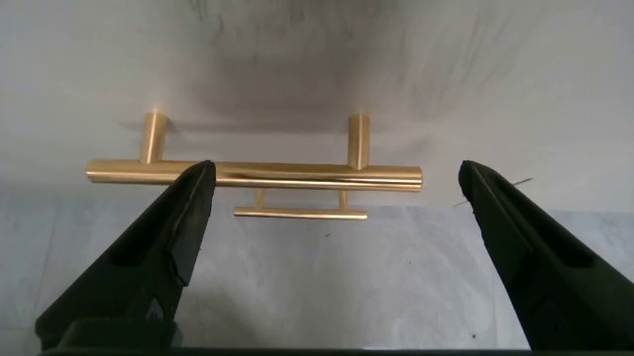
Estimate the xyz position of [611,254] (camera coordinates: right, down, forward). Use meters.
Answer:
(0.489, 0.128, 0.529)

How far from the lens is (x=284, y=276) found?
0.56 metres

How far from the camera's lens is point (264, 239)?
576 mm

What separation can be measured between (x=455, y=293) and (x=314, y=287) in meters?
0.23

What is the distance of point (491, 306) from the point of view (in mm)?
528

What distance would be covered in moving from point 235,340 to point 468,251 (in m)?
0.42

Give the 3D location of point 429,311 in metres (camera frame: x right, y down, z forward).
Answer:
(0.190, 0.224, 0.535)

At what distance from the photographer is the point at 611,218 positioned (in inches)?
21.15

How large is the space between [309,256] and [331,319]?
11.0 centimetres

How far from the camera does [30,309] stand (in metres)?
0.58

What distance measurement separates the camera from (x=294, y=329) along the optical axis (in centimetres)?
54.2

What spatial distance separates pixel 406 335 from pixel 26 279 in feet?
2.24

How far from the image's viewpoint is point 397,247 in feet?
1.83

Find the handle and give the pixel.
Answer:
[253, 175]

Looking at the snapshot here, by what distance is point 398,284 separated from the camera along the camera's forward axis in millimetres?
547
